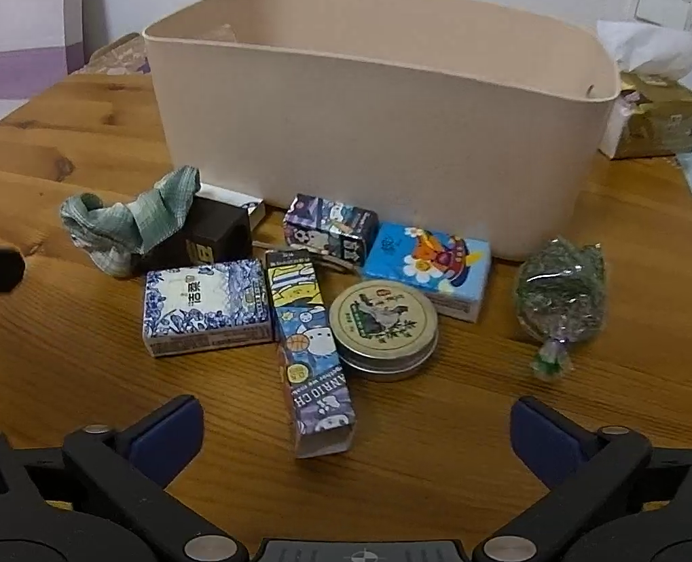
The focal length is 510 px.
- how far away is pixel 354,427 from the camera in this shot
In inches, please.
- 8 in
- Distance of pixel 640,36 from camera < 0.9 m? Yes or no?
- yes
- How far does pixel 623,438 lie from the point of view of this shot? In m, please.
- 0.08 m
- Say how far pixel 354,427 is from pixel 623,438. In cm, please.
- 13 cm
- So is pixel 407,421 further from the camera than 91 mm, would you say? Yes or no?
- yes
